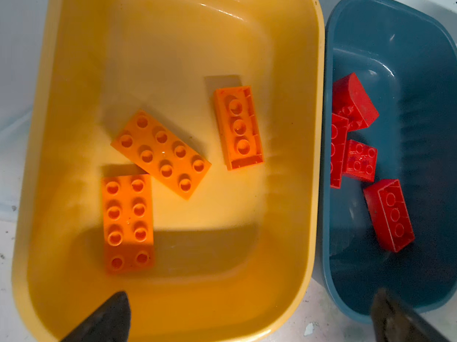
From the camera, how far is the yellow plastic tub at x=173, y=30?
Answer:
About 20.7 centimetres.
Please state the horizontal and vertical adjustment that aligns the gripper's axis with the yellow plastic tub.
Answer:
Left: 6.1 centimetres and up: 8.2 centimetres.
